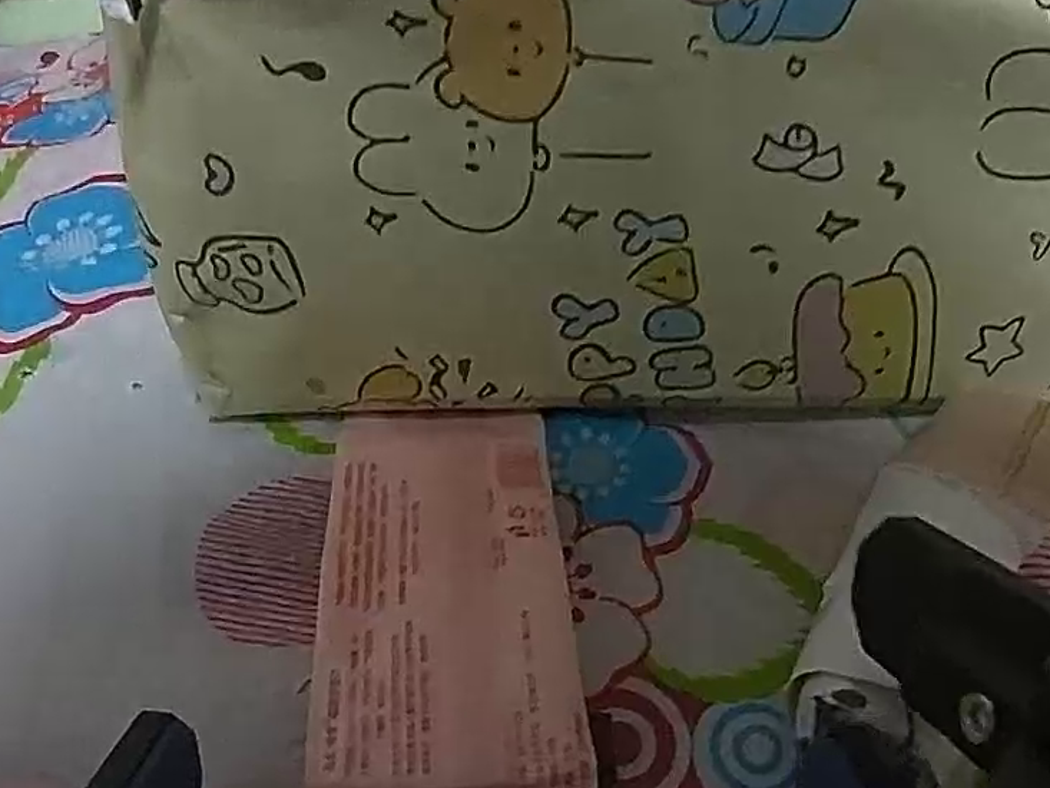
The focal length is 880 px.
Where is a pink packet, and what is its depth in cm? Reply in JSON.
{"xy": [449, 711], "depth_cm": 11.9}
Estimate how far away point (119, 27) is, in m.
0.107
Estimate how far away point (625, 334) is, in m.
0.155
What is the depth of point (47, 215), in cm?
24.4
